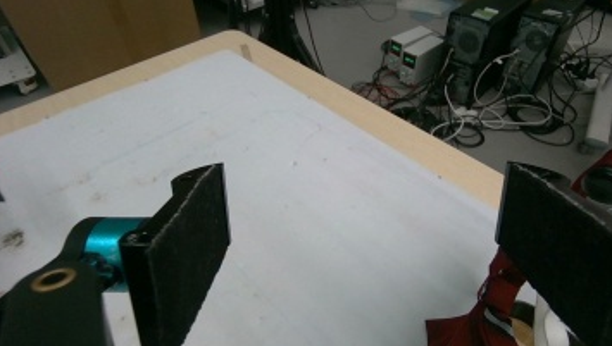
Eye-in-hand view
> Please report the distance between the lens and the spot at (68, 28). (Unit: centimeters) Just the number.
162.0
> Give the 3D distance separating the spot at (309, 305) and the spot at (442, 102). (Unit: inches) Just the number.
55.1
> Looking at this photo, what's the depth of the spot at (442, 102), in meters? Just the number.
1.510
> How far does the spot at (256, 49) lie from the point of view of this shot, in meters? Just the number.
0.625
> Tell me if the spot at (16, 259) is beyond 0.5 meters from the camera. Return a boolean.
False
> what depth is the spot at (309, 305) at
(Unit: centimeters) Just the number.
28.7
